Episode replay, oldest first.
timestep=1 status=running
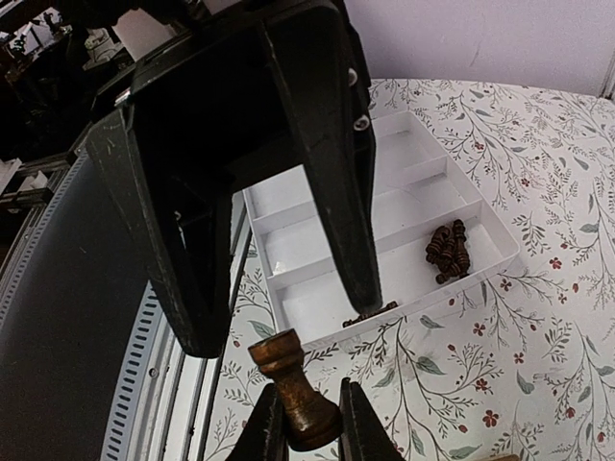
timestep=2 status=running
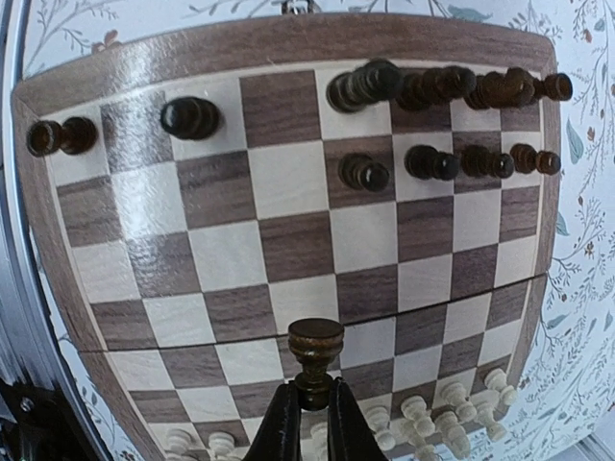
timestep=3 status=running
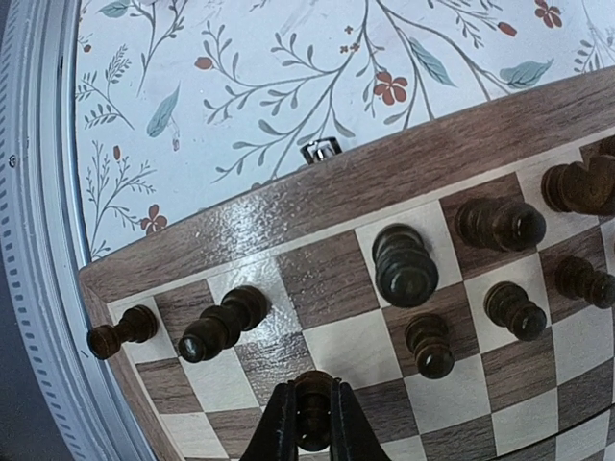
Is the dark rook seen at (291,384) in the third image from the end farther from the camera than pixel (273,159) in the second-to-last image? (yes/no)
no

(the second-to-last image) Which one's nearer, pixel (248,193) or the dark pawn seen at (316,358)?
the dark pawn seen at (316,358)

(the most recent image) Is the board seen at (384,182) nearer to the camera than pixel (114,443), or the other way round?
the board seen at (384,182)

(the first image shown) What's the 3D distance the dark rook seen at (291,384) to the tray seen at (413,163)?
40.6cm

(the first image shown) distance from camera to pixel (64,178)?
59.0cm

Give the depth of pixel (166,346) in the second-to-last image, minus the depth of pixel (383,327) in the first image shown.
-17.0cm

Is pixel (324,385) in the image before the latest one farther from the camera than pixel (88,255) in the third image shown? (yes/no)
no

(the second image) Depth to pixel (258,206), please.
13.4cm

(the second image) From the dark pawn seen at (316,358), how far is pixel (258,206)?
7.2cm

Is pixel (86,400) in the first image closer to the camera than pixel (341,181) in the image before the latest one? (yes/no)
no

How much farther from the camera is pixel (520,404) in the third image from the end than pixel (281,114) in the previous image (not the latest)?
11.5cm

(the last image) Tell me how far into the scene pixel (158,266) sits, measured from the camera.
13.0cm

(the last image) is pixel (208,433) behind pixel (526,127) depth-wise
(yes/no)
yes

